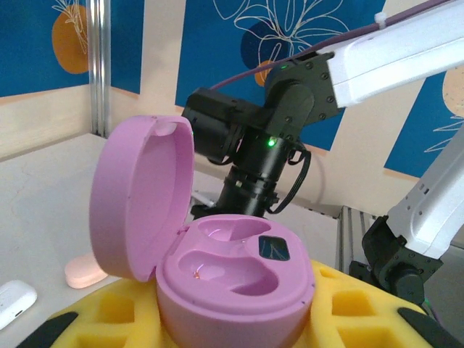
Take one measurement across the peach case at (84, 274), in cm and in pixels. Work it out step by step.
Actual size ≈ 4.2 cm
Edge pixels: (76, 257), (90, 285)
Size in pixels = √((90 − 76)² + (285 − 257)²) = 31 px
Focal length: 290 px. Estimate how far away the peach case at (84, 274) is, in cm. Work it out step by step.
Distance = focal length × actual size / size in pixels = 290 × 4.2 / 31 = 39.3 cm
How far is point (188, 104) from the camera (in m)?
0.295
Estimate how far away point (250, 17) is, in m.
0.626
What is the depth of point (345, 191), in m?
0.701
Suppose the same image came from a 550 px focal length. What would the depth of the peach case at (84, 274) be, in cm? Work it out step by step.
Distance = focal length × actual size / size in pixels = 550 × 4.2 / 31 = 74.5 cm
